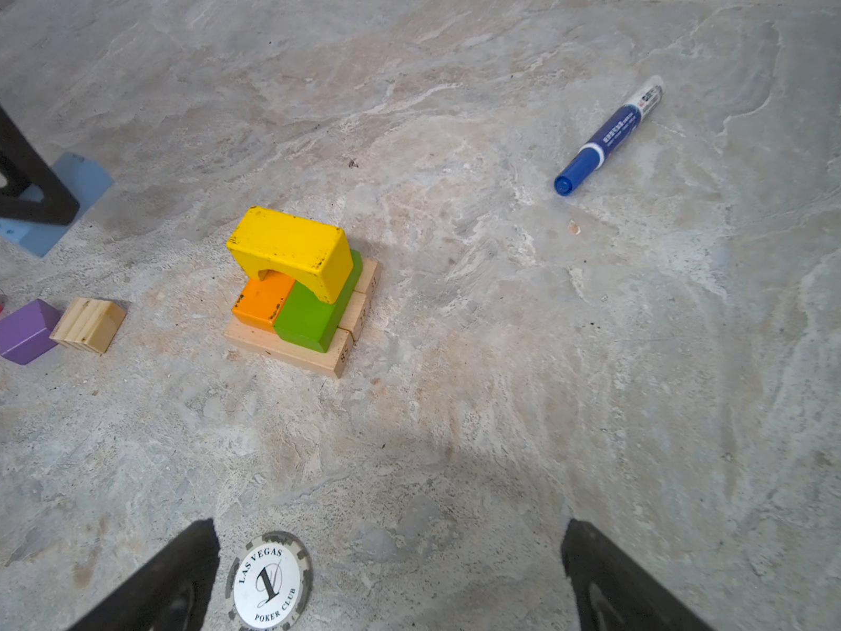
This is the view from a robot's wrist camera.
If fog creeps into the image from the top edge, which of the blue marker at [608, 137] or the green bar at [310, 314] is swallowed first?
The blue marker
Which would survive longer if the image were gradually cropped from the left: the green bar at [310, 314] or the purple cube at [23, 330]?
The green bar
Seen through the front of a slide of this image, which side holds the orange bar at [262, 297], left or right?
Left
With the gripper at the image centre, which of its sides is more likely to bump the orange bar at [262, 297], left or right?
Left
Would the blue marker at [608, 137] take up less of the picture if it were relocated to the poker chip at [272, 581]'s position?
No
